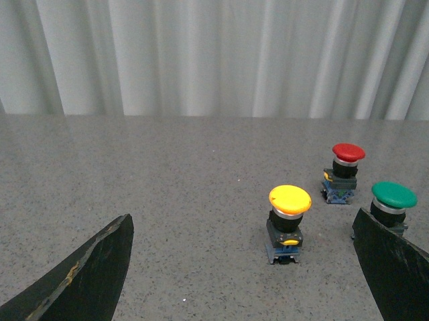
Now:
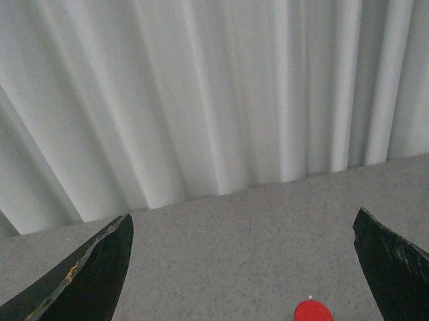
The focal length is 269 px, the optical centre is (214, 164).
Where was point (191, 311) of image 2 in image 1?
[228, 168]
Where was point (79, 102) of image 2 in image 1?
out of view
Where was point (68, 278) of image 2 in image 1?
on the gripper
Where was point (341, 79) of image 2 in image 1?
[386, 26]
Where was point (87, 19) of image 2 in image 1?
out of view
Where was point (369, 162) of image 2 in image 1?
[390, 117]
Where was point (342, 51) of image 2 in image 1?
out of view
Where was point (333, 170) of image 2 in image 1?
[357, 116]
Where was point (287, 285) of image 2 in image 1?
[313, 166]
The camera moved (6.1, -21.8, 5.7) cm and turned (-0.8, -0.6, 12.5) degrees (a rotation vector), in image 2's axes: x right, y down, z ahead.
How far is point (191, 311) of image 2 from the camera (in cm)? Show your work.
Match in image 1: (228, 168)
Lens distortion: small
With the camera's turn undone = (228, 168) rotated by (0.8, 0.6, -12.5) degrees = (231, 161)
Disparity in y = 161 − 311 = -150 px
Pixels from centre = 161 − 164 = -3 px
Depth = (focal length × move down − pixels from centre × move ahead) / disparity = (269 × (-21.8) − (-3) × 5.7) / (-150) = (-5864.2 − (-17.1)) / (-150) = -5847.1 / (-150) = 39.0 cm
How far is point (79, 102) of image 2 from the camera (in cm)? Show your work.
Match in image 1: out of view, so can't triangulate
Estimated depth ≈ 50.7 cm
